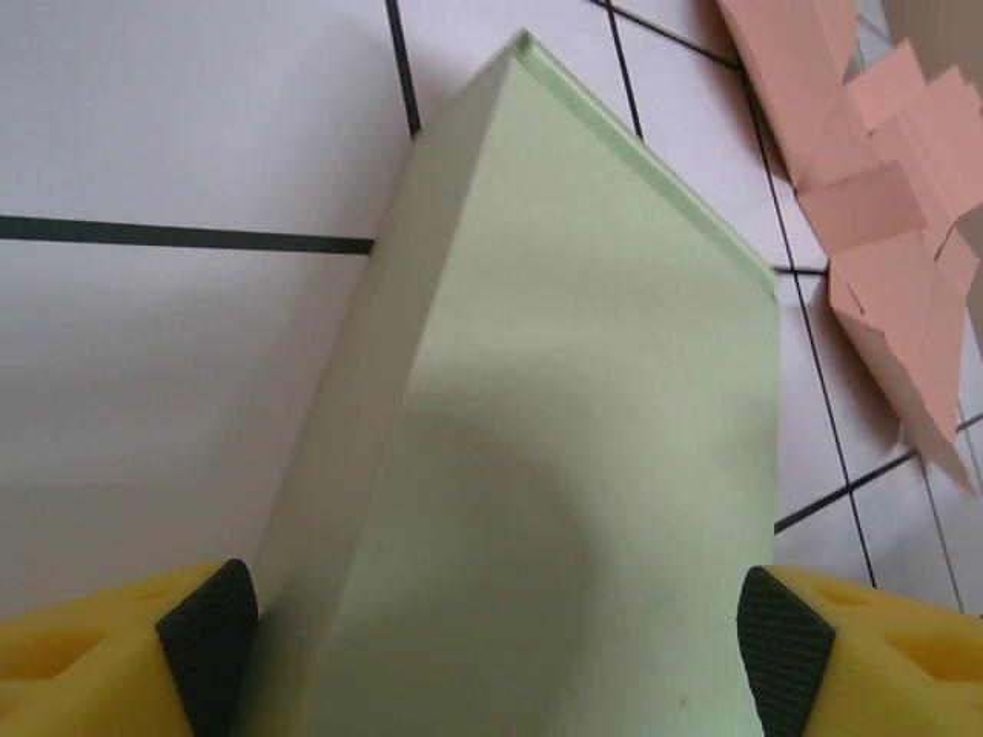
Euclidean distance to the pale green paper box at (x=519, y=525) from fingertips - 11 mm.
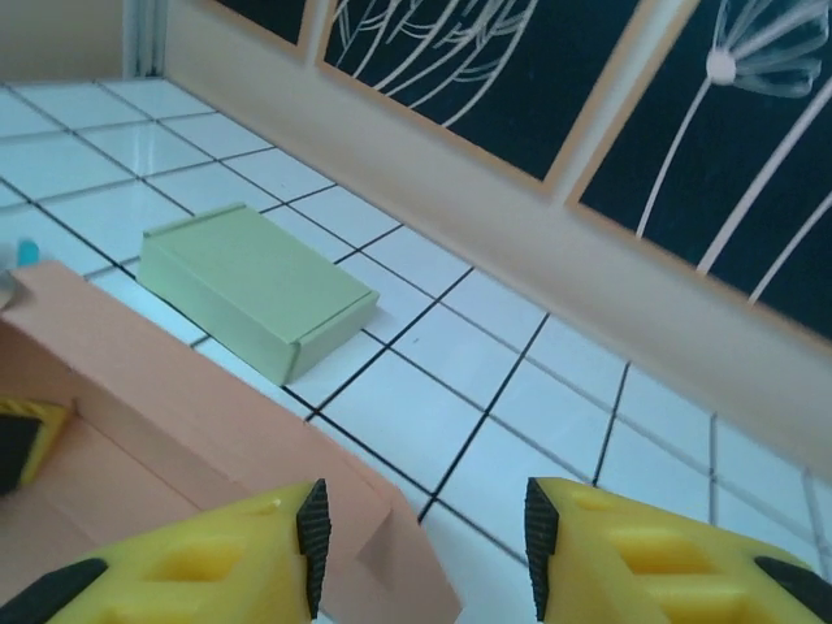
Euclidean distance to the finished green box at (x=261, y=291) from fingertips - 308 mm.
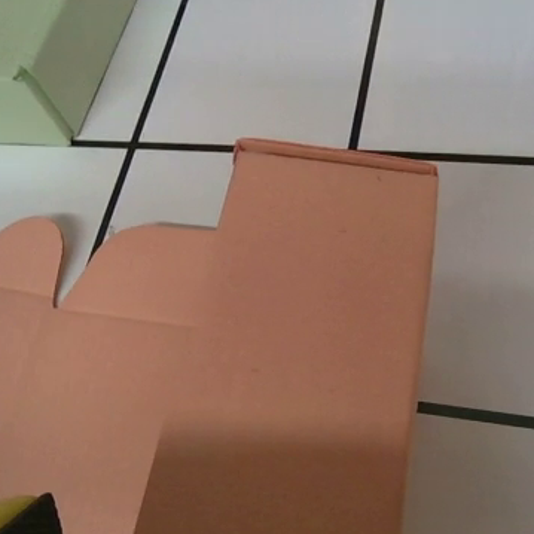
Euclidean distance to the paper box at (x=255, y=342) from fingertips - 31 mm.
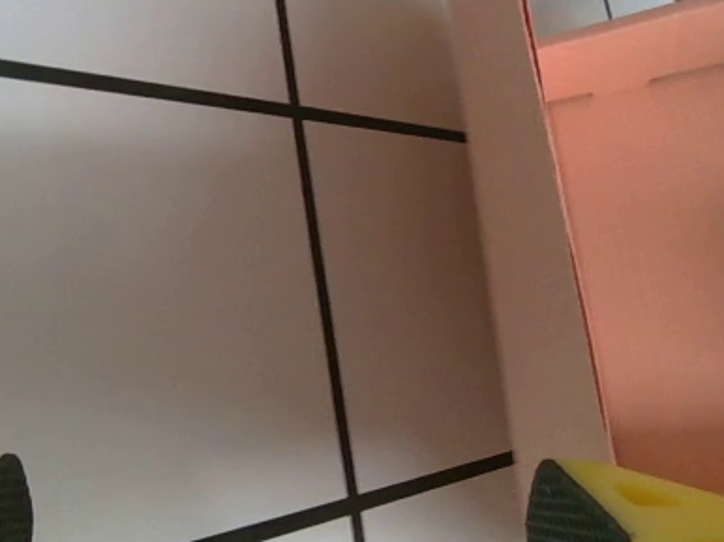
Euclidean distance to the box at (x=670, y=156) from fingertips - 191 mm.
